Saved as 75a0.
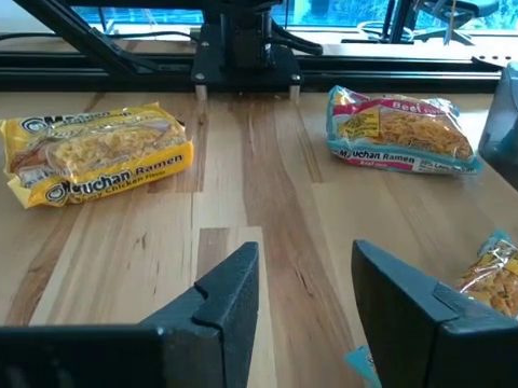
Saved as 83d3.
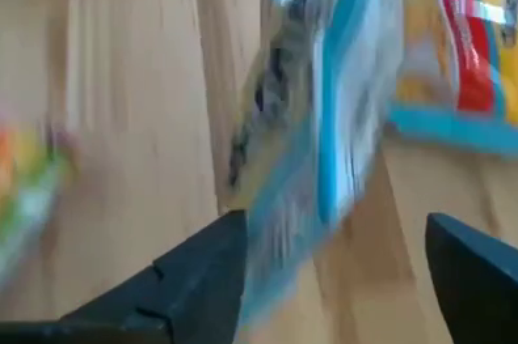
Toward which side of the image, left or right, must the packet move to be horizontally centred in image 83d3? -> left
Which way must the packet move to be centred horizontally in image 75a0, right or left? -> right
